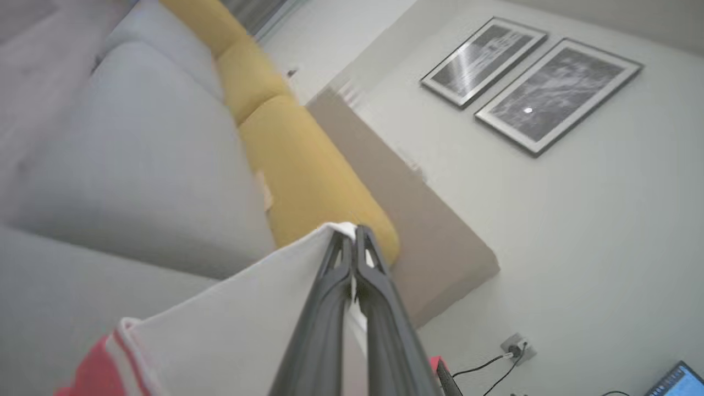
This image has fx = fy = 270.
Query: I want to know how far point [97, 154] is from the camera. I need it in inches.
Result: 20.7 in.
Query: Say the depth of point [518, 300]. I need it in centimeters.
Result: 102.9 cm.
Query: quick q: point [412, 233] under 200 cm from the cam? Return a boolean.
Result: True
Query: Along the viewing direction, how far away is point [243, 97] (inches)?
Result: 63.6 in.
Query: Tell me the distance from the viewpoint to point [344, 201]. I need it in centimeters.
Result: 91.9 cm.
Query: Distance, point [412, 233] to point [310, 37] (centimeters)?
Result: 210.4 cm.
